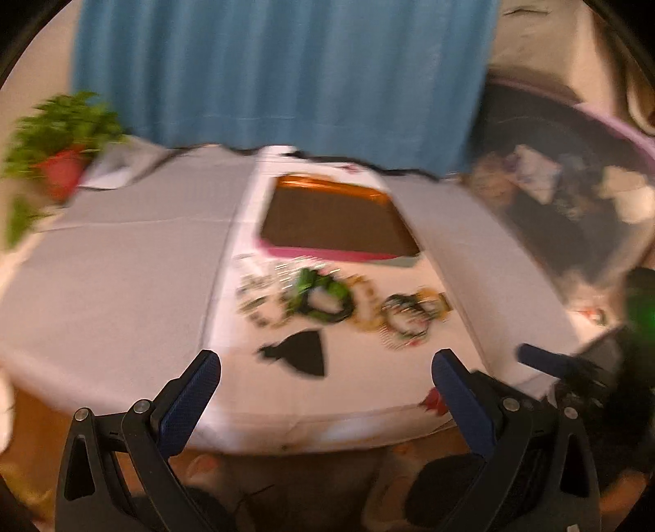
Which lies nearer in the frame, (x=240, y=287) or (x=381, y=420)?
(x=381, y=420)

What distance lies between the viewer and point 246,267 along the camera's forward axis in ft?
1.032

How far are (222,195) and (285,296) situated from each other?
0.933ft

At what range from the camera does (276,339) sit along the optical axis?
0.247m

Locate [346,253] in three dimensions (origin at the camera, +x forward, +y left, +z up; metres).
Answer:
(0.345, -0.028, 0.033)

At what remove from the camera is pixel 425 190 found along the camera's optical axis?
648mm

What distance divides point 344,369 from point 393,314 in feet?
0.329

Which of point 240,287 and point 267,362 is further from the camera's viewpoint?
point 240,287

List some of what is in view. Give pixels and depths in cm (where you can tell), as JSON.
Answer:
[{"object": "empty copper tray", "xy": [336, 221], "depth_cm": 43.3}, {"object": "green-black bangle", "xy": [324, 297]}, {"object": "clear storage bin", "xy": [573, 197]}]

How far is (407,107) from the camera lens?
0.515 m

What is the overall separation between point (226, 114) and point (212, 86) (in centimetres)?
10.5

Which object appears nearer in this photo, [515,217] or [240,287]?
[240,287]

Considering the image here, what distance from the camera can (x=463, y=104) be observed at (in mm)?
519

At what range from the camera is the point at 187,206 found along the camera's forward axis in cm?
40.3

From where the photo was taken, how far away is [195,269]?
296mm

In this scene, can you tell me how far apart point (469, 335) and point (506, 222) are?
502mm

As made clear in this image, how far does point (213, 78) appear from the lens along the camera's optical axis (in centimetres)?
47.5

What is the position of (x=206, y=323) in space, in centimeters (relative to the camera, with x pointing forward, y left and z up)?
(24.4, 12.6, -4.9)
